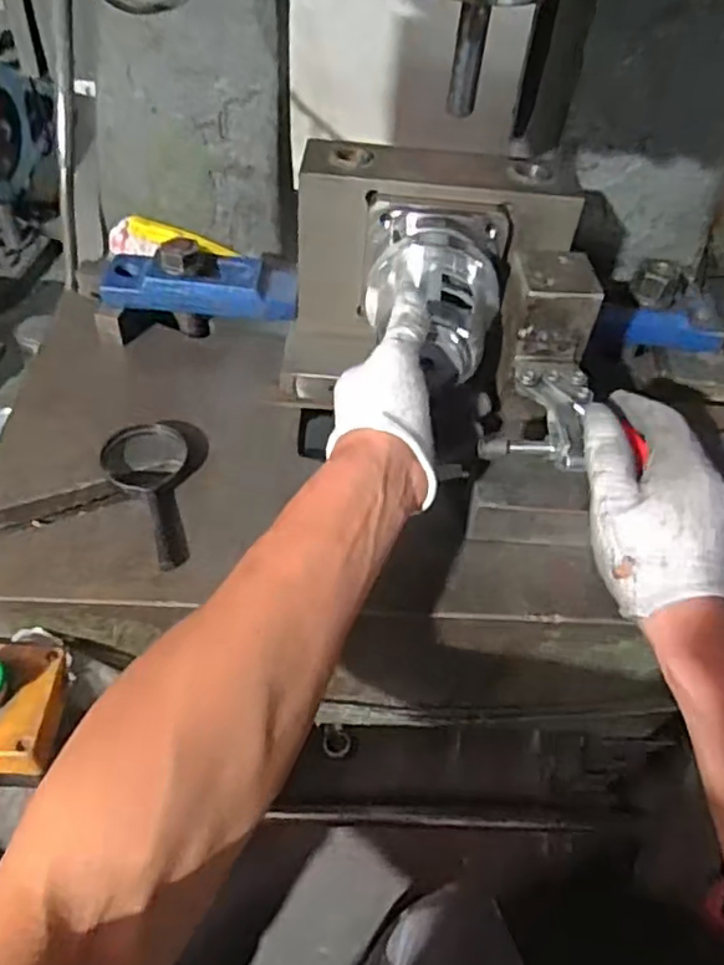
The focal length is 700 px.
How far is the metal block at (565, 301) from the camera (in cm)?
46.1
